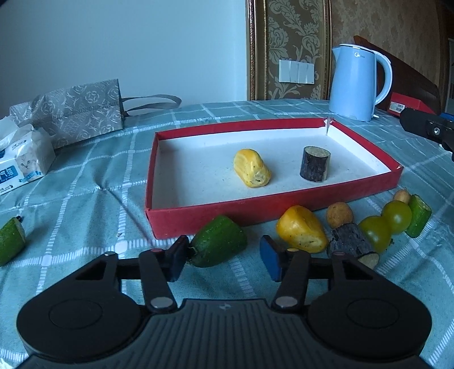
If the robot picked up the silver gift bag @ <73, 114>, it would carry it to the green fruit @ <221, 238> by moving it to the right in the frame.
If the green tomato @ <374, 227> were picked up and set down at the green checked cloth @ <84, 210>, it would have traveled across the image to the left.
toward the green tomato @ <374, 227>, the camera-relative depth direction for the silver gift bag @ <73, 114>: closer
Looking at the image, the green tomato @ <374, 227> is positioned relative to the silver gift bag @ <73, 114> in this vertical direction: down.
